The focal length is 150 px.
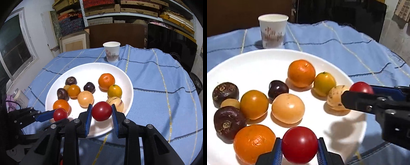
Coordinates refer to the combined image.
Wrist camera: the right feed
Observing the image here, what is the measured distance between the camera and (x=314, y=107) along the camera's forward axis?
0.719 feet

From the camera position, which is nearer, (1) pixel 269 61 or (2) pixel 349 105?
(2) pixel 349 105

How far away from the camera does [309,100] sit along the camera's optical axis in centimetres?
22.8

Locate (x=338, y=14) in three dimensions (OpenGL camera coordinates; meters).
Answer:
(0.270, 0.619, -1.192)

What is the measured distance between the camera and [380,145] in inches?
7.32

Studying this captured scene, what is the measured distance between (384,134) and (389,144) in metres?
0.158

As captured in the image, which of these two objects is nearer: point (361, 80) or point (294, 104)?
point (294, 104)

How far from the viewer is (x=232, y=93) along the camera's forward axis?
7.38 inches

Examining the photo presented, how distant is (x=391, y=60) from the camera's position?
0.419m

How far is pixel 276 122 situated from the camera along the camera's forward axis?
185mm

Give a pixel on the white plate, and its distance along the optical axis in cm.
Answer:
(258,62), 26.8 cm

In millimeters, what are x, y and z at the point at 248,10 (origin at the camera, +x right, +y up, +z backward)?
(-451, 590, -973)

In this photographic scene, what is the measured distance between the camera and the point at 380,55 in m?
0.422

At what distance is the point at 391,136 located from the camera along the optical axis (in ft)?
0.225

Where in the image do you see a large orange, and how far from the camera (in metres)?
(254, 143), 0.117 metres

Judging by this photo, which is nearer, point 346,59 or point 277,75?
point 277,75

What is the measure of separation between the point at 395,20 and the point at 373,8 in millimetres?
306

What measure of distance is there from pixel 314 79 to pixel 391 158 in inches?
6.85

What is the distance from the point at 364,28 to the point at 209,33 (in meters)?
1.439
